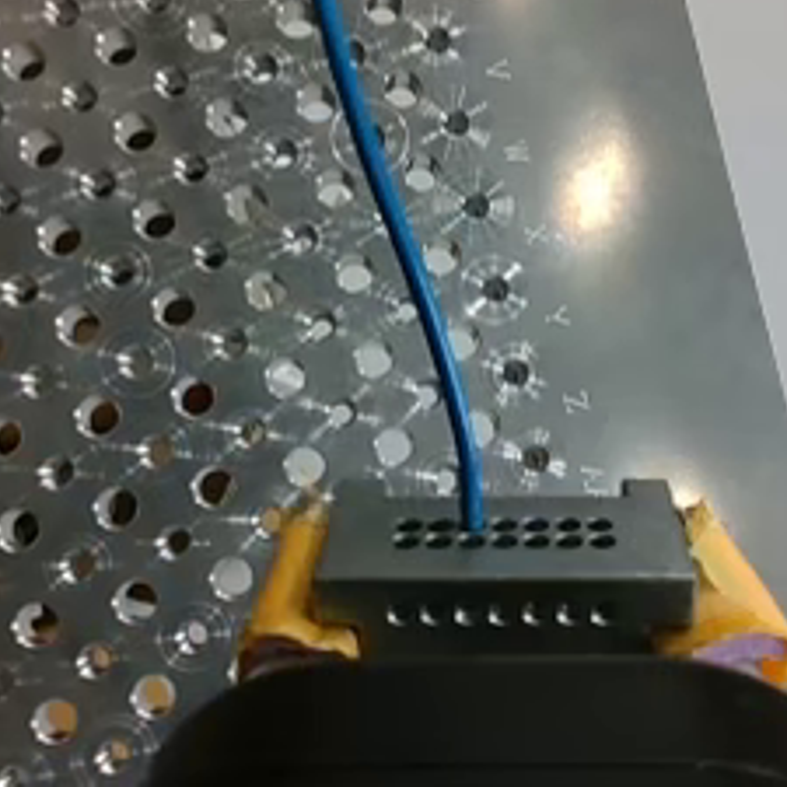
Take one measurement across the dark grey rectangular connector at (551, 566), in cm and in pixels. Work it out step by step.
True size: about 4.1 cm
Edges: (319, 570), (690, 565)
Size in pixels = sqrt((690 - 319)^2 + (570 - 565)^2) = 371 px
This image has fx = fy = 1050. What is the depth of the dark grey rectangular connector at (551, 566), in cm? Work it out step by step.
Depth = focal length * true size / size in pixels = 1050 * 4.1 / 371 = 11.6 cm
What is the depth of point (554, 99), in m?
0.248
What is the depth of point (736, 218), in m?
0.251
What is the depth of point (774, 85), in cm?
26.3
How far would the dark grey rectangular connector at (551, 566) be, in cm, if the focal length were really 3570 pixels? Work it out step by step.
Depth = focal length * true size / size in pixels = 3570 * 4.1 / 371 = 39.5 cm
